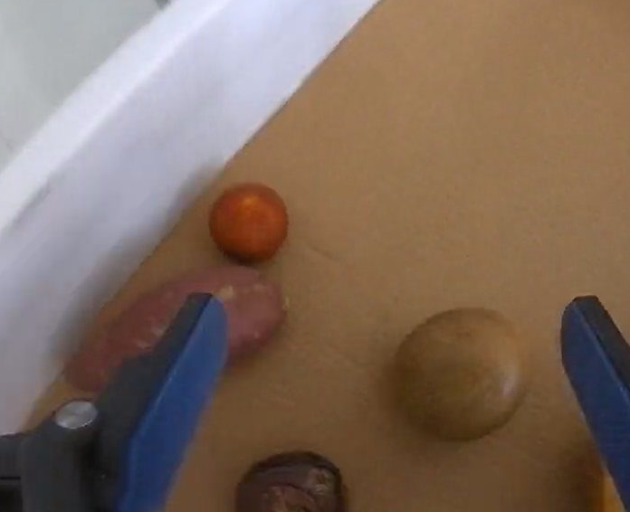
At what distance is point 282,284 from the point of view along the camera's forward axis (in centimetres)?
22.8

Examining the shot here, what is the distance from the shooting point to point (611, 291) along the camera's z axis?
0.730 ft

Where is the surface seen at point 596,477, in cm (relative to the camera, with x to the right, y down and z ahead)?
(10.9, 9.6, 19.5)

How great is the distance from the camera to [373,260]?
23.0 centimetres

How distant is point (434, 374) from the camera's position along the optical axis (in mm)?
177

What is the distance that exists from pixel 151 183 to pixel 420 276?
0.370ft

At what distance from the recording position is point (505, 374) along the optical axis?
0.564 ft

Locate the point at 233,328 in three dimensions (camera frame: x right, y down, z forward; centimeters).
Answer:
(-2.8, 2.6, 19.2)

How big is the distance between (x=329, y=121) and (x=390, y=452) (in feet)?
0.484

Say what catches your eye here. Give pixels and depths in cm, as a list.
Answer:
- round olive-brown fruit (458,374): 17.4 cm
- white-walled box (181,62): 16.5 cm

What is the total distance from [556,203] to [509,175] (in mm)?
26

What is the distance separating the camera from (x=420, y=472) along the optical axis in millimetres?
203

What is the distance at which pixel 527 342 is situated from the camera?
21.8 cm

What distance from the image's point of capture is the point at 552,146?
9.70 inches

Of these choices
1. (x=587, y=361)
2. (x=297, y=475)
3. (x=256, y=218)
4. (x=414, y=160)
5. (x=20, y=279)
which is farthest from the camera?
(x=414, y=160)

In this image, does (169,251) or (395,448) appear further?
(169,251)

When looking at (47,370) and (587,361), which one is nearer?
(587,361)

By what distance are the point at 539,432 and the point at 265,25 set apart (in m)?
0.192
